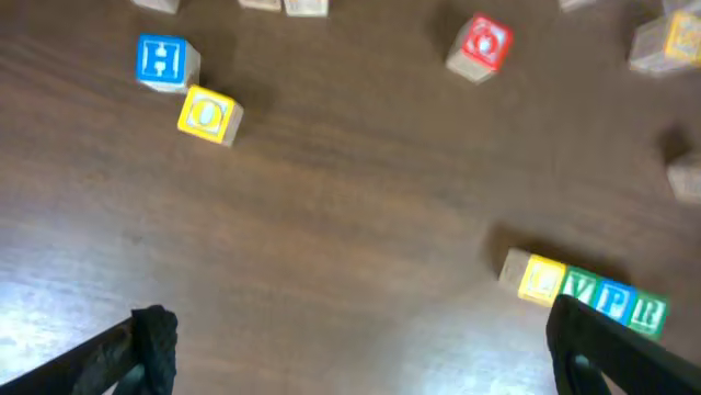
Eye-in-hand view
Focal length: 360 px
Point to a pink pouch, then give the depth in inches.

I can't find the pink pouch in this picture.

Calculate the distance from the point at (x=151, y=282) to the point at (x=589, y=138). Answer in inches.

14.6 in

Give a pixel on a yellow cube, and its distance along the optical axis in inches.

(x=209, y=114), 9.3 in

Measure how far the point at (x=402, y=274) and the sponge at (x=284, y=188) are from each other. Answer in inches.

I don't see a sponge.

Point to a blue cube, then give the depth in inches.

(x=167, y=61), 9.1 in

